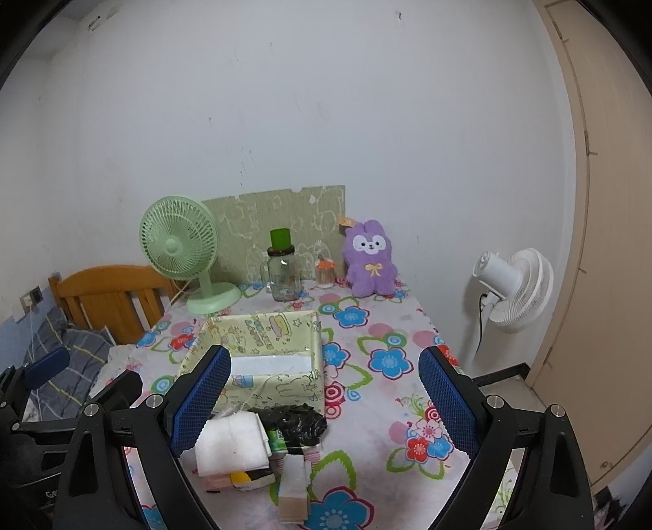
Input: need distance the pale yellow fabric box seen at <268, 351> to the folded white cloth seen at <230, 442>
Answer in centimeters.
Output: Estimated: 22 cm.
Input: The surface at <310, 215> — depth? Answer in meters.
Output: 0.72 m, roughly.
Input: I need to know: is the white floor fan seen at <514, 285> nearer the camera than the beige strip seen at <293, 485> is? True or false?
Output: false
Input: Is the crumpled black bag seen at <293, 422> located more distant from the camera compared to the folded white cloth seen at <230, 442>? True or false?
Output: true
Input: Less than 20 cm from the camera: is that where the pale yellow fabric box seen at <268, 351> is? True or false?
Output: false
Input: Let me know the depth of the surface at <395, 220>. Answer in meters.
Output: It's 0.73 m away.
